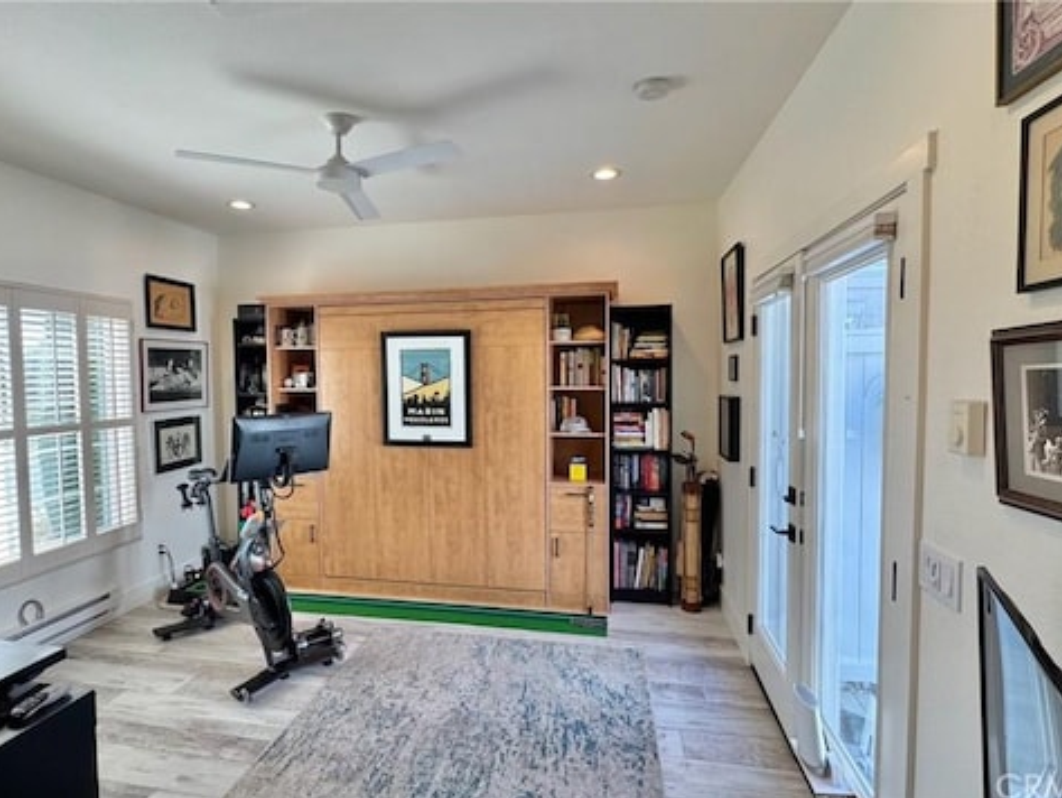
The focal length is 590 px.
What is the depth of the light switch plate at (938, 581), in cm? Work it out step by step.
Opposite edges: (922, 541), (958, 611)
Real size: about 18.8 cm
Apparent size = sqrt((958 - 922)^2 + (611 - 541)^2) = 79 px
Depth = focal length * real size / apparent size = 590 * 18.8 / 79 = 140.4 cm
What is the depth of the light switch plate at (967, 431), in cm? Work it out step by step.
Opposite edges: (967, 399), (967, 456)
Real size: about 12.2 cm
Apparent size = 456 - 399 = 57 px
Depth = focal length * real size / apparent size = 590 * 12.2 / 57 = 126.3 cm
